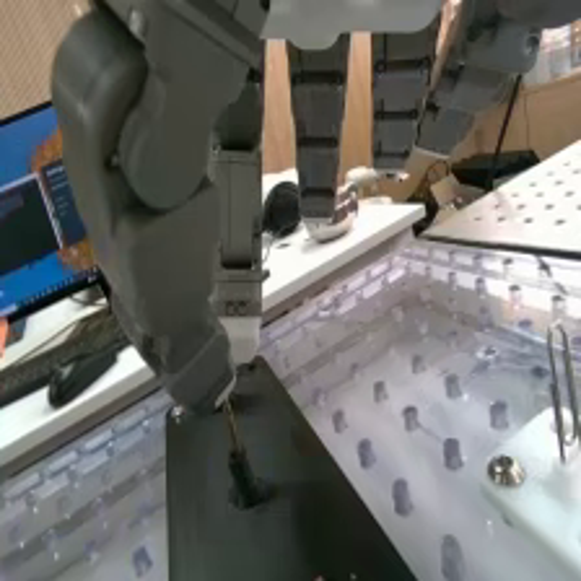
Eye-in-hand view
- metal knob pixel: (x=507, y=470)
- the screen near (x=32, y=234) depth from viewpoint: 32.0 inches
